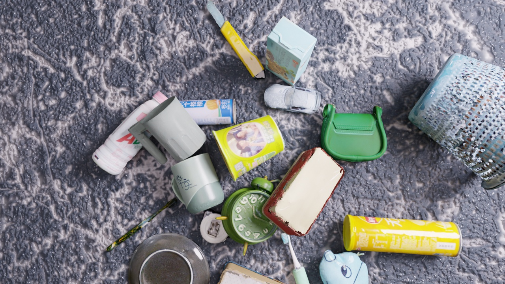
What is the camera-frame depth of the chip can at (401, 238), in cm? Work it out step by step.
Edges: (342, 232), (461, 238)
Real size across the view ≈ 23.8 cm
Size in the image = sqrt((461 - 342)^2 + (238 - 232)^2) = 119 px
Focal length ≈ 360 px
Depth = focal length * real size / size in the image = 360 * 23.8 / 119 = 72.0 cm
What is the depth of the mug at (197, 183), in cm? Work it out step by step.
Edges: (185, 159), (205, 209)
Real size across the view ≈ 11.3 cm
Size in the image = sqrt((205 - 185)^2 + (209 - 159)^2) = 54 px
Depth = focal length * real size / size in the image = 360 * 11.3 / 54 = 75.3 cm
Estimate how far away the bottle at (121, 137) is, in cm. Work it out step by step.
Edges: (166, 96), (101, 168)
Real size across the view ≈ 20.6 cm
Size in the image = sqrt((166 - 101)^2 + (168 - 96)^2) = 97 px
Depth = focal length * real size / size in the image = 360 * 20.6 / 97 = 76.5 cm
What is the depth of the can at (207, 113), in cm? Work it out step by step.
Edges: (181, 103), (235, 102)
Real size across the view ≈ 11.5 cm
Size in the image = sqrt((235 - 181)^2 + (103 - 102)^2) = 54 px
Depth = focal length * real size / size in the image = 360 * 11.5 / 54 = 76.7 cm
